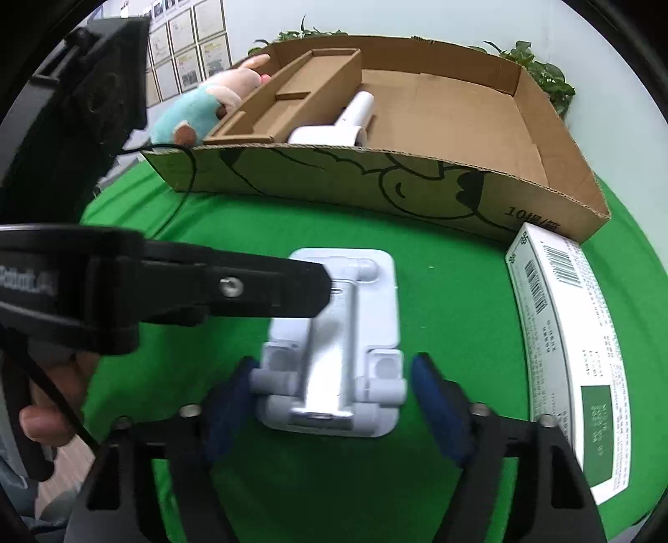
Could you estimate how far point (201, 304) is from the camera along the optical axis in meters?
0.07

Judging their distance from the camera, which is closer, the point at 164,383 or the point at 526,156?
the point at 164,383

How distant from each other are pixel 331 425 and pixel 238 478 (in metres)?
0.06

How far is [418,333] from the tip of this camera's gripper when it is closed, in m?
0.05

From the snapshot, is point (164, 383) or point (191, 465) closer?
point (191, 465)

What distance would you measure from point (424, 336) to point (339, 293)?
51mm

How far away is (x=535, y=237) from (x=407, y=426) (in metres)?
0.13

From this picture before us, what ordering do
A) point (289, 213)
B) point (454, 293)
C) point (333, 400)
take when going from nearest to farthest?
point (333, 400), point (454, 293), point (289, 213)

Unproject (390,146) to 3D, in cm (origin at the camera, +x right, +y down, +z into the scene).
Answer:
(5.2, -13.5, 20.6)

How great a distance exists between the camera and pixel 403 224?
182mm

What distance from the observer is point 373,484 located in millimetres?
96

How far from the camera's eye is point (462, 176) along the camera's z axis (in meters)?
0.12

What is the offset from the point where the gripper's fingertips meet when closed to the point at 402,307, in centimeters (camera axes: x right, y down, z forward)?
(3.7, -2.8, 1.2)

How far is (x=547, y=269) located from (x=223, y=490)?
0.696 feet

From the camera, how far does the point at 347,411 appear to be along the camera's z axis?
104mm

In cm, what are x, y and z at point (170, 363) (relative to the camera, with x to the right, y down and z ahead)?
(-10.5, 4.6, 13.6)

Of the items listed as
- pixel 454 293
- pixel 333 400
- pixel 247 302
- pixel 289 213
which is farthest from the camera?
pixel 289 213

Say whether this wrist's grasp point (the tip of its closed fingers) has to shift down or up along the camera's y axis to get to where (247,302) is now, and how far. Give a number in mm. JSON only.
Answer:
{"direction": "up", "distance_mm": 33}

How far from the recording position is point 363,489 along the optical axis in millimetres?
95

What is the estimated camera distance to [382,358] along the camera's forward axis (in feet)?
0.39

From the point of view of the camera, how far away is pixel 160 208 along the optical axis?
0.23m

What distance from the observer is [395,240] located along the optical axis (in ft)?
0.57

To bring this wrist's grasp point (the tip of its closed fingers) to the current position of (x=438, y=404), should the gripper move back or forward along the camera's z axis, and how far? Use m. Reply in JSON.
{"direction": "back", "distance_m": 0.044}

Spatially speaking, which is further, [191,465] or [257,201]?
[257,201]

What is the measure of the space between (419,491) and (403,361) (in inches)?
2.73

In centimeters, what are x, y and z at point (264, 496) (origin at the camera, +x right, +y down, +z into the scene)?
(-3.6, 10.3, 9.5)

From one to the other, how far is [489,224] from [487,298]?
0.169 ft
